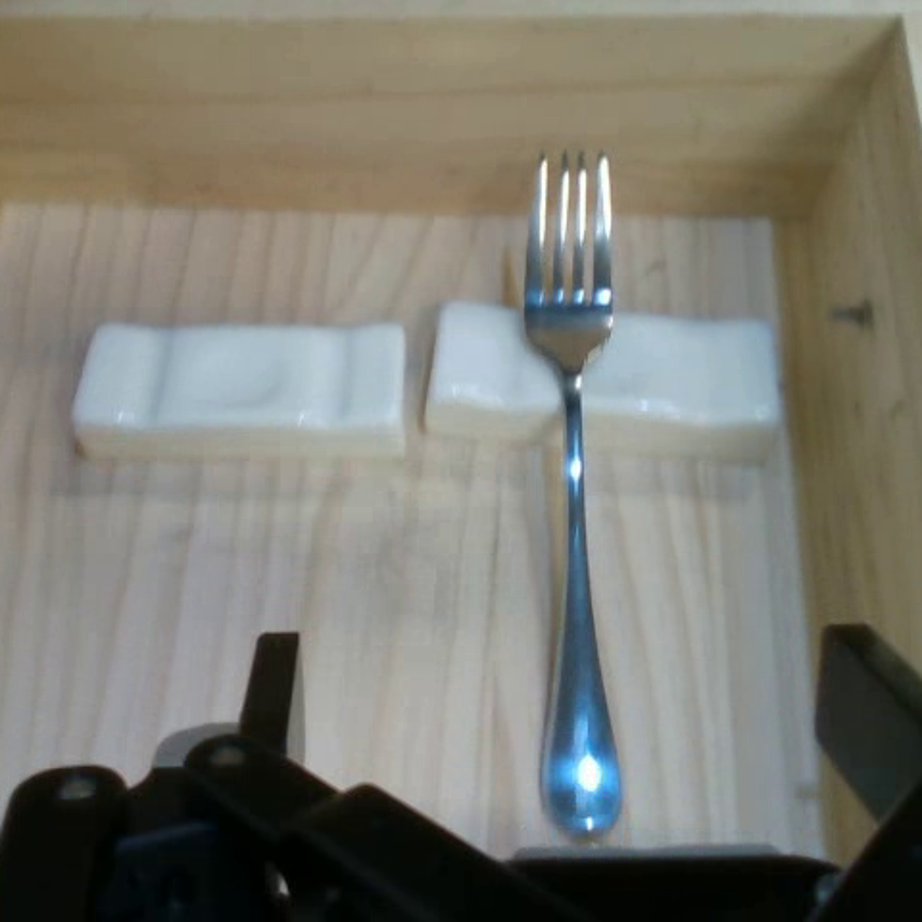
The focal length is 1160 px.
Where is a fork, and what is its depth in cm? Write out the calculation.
Location: (569, 321)
Endpoints: (565, 154), (578, 834)
Size in the image = √((578 − 565)² + (834 − 154)²) = 680 px
Real size ≈ 20.7 cm
Depth = focal length × real size ÷ size in the image = 1160 × 20.7 ÷ 680 = 35.3 cm
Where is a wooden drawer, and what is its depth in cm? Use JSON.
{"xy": [16, 609], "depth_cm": 36.3}
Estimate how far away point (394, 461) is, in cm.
37.4
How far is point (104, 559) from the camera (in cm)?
36.8
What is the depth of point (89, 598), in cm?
36.3
